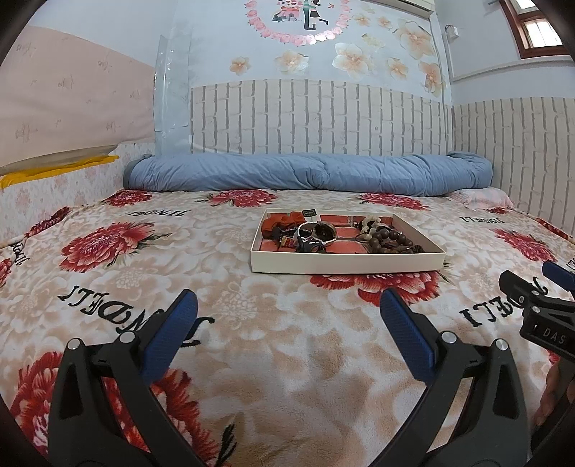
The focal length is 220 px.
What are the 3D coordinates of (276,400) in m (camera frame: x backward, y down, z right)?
(-0.138, 0.136, -0.009)

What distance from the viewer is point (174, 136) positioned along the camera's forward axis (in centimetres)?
123.1

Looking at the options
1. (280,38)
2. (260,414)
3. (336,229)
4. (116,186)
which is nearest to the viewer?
(260,414)

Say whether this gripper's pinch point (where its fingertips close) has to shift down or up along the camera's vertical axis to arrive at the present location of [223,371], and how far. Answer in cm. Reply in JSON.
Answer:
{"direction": "down", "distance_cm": 9.1}

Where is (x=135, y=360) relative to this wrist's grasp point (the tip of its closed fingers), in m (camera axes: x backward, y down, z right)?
(0.078, 0.010, -0.052)

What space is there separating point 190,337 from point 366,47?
5.472 ft

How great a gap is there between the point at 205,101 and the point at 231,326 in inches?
55.29

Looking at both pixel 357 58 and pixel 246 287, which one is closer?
pixel 246 287

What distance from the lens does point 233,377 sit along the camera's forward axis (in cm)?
15.6

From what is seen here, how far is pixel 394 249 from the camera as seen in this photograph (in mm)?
390

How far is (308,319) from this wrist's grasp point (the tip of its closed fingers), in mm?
128

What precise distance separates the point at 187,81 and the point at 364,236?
1441 millimetres

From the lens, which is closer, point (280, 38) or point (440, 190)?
point (440, 190)

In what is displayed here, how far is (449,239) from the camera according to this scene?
1.429ft

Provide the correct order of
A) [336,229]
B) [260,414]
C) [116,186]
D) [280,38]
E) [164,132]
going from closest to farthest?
[260,414], [336,229], [116,186], [280,38], [164,132]

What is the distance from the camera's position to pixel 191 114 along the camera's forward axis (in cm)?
120.4

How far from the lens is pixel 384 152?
1.283 metres

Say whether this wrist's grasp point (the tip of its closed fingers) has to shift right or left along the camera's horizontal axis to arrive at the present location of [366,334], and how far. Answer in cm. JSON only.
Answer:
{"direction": "right", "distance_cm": 8.5}

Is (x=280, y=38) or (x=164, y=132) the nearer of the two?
(x=280, y=38)

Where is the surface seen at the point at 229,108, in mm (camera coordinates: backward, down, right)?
(-1201, -744, -356)

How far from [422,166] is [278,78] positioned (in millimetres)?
970

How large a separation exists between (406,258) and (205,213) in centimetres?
50.7

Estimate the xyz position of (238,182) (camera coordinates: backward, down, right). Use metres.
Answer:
(-0.913, -0.196, -0.205)

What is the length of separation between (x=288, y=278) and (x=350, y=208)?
0.409 metres

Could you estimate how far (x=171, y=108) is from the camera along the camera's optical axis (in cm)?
116.2

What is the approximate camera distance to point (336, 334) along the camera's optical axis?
212mm

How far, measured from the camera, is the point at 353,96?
1.166 m
